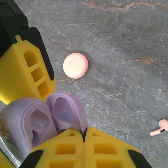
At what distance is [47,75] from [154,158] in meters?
0.210

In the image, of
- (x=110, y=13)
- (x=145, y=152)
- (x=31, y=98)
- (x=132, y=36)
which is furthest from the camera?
(x=110, y=13)

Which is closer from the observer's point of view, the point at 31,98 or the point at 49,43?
the point at 31,98

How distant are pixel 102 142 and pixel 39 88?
0.178ft

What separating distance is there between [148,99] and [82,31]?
18.2 centimetres

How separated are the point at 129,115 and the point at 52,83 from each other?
16.8 cm

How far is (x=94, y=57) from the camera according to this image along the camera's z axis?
0.265 metres

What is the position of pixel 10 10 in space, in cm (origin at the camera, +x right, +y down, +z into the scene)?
(-4.0, -4.0, 7.4)

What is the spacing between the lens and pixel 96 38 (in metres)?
0.269

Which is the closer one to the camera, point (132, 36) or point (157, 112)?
point (157, 112)

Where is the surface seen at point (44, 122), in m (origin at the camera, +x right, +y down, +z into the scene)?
(-0.023, 0.022, 0.080)

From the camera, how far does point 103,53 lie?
0.852 feet

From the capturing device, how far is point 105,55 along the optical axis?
257mm

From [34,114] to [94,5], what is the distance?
27.7 centimetres

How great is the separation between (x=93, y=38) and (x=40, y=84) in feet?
0.668

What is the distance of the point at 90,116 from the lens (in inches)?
9.88

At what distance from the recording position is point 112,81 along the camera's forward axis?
0.246 meters

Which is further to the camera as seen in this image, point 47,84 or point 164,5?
point 164,5

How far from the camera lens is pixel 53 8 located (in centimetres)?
31.8

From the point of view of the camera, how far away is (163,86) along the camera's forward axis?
0.709ft

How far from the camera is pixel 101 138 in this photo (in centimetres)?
7.4

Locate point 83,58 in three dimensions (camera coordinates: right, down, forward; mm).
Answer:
(0, -48, 254)

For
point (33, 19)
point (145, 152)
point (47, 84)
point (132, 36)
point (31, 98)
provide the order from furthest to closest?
point (33, 19), point (132, 36), point (145, 152), point (47, 84), point (31, 98)
